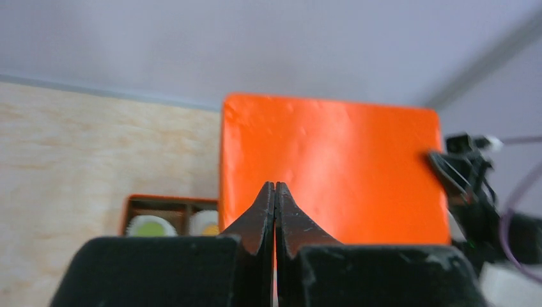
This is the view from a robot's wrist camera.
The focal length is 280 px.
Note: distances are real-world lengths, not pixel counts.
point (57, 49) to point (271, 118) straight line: 498mm
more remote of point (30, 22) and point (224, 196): point (30, 22)
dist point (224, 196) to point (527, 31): 811mm
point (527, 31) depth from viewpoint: 647mm
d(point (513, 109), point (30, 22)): 1048mm
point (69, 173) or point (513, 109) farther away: point (513, 109)
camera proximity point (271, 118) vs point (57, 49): point (271, 118)
